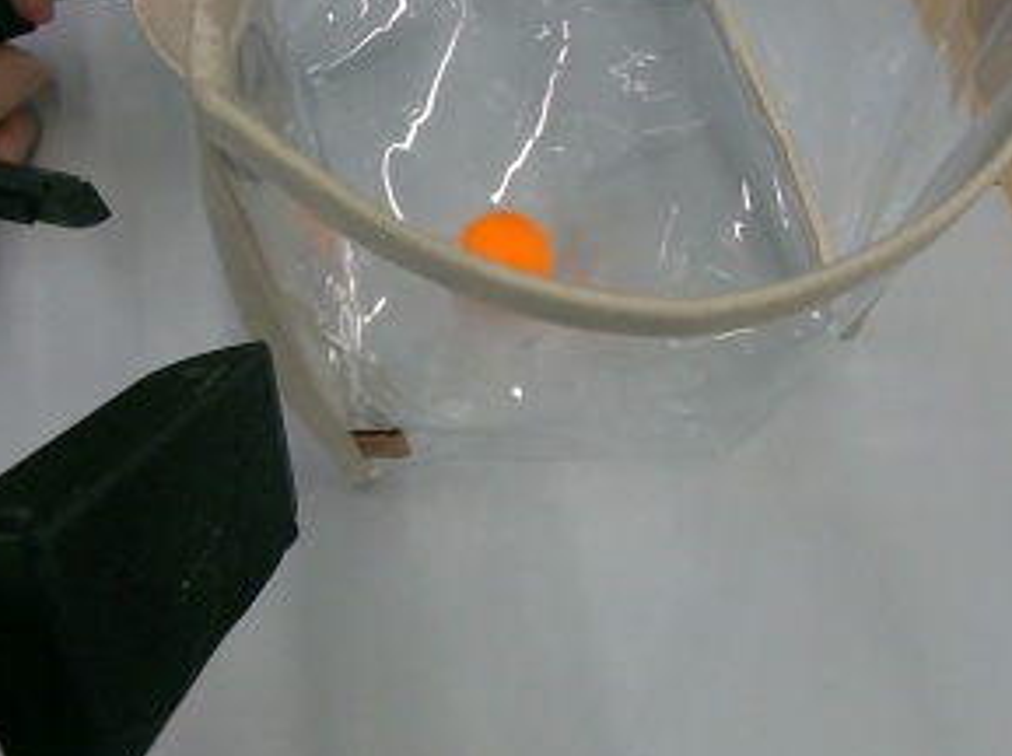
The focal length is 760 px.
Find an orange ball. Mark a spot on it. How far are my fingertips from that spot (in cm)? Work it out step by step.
Where the fingertips would meet: pixel (671, 425), depth ≈ 11.2 cm
Orange ball: pixel (506, 239), depth ≈ 33.9 cm
Ahead = object depth - fingertip depth = 33.9 - 11.2 = 22.7 cm
Right of the fingertips ≈ -5.6 cm
Down from the fingertips ≈ -6.9 cm
Total distance = √(ahead² + right² + down²) = √(22.7² + (-5.6)² + (-6.9)²) = 24.4 cm
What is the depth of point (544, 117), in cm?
37.1
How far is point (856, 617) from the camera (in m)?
0.310
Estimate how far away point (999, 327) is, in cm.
35.4
